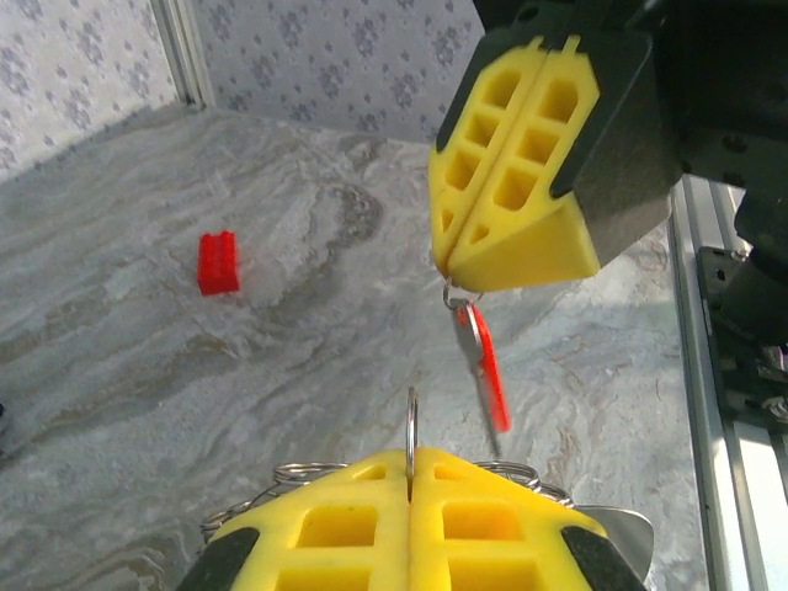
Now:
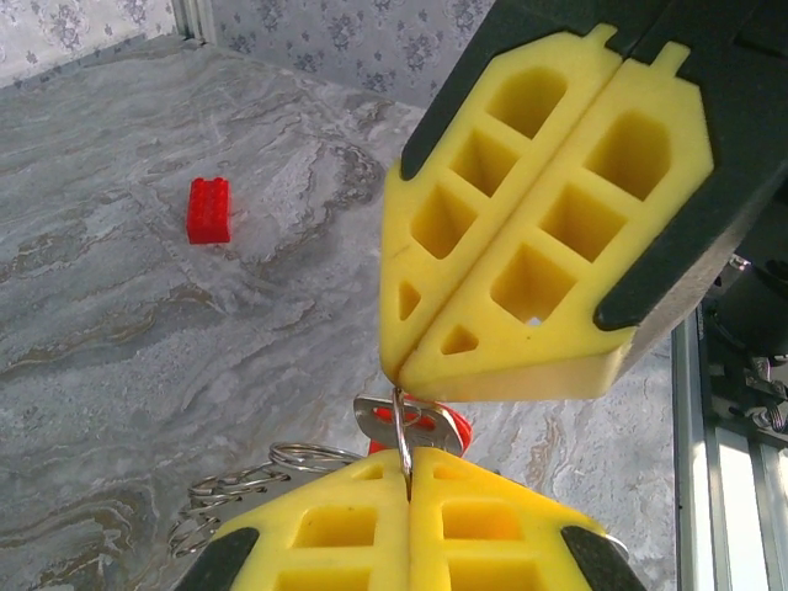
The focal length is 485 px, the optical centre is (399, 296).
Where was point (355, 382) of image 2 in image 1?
[368, 412]
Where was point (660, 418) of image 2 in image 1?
[675, 418]
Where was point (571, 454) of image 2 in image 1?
[588, 463]
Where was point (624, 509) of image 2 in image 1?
[647, 513]
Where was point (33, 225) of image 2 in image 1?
[58, 295]
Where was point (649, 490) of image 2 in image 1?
[671, 492]
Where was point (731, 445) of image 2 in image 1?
[752, 438]
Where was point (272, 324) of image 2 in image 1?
[285, 364]
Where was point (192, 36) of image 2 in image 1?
[193, 102]
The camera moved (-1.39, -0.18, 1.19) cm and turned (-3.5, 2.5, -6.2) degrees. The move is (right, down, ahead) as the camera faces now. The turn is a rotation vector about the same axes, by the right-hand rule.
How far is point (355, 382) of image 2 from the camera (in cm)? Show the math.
Match in image 1: (368, 412)
Lens distortion: small
Without the rotation = (368, 412) rotated by (3.5, -2.5, 6.2) degrees = (337, 376)
Shift in x = 337 - 355 = -18 px
Pixels from centre = 337 - 399 = -62 px
Depth = (focal length * move right - pixels from centre * move ahead) / shift = (485 * (-1.39) - (-62) * 1.19) / (-18) = (-674.15 - (-73.78)) / (-18) = -600.37 / (-18) = 33.4 cm
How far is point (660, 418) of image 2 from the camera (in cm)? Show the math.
Match in image 1: (675, 418)
Lens distortion: small
Without the rotation = (675, 418) rotated by (3.5, -2.5, 6.2) degrees = (631, 411)
Shift in x = 631 - 660 = -29 px
Pixels from centre = 631 - 399 = 232 px
Depth = (focal length * move right - pixels from centre * move ahead) / shift = (485 * (-1.39) - 232 * 1.19) / (-29) = (-674.15 - 276.08) / (-29) = -950.23 / (-29) = 32.8 cm
